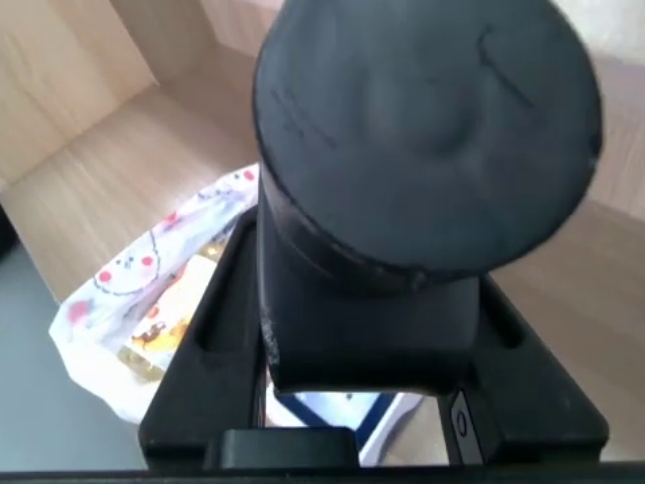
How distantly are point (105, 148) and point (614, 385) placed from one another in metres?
0.72

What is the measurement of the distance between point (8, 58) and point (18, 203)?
0.693ft

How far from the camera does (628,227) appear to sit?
0.43 meters

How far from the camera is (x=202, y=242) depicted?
48.3cm

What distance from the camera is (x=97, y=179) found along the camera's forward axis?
25.37 inches

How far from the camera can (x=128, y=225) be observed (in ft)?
1.87

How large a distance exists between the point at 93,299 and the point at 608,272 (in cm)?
49.4

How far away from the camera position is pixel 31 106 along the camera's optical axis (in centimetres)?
65.3

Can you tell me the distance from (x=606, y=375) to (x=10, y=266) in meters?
1.84

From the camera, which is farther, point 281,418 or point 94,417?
point 94,417

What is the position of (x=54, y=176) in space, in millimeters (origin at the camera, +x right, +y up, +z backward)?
(-426, 104, -670)

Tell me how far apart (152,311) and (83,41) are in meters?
0.50

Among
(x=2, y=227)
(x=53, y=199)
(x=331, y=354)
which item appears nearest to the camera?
(x=331, y=354)

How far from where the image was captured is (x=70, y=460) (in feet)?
3.58

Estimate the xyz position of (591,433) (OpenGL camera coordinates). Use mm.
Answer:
(43, -31, -72)

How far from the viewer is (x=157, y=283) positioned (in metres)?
0.45

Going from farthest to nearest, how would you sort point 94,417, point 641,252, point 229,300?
point 94,417, point 641,252, point 229,300

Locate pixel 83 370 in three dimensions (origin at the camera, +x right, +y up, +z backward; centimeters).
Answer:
(-20.4, -11.0, -36.2)

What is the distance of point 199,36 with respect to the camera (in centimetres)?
75.6

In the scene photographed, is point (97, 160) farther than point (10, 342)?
No

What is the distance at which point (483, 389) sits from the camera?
78 millimetres

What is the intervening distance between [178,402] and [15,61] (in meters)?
0.74

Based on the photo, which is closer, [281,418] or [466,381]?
[466,381]
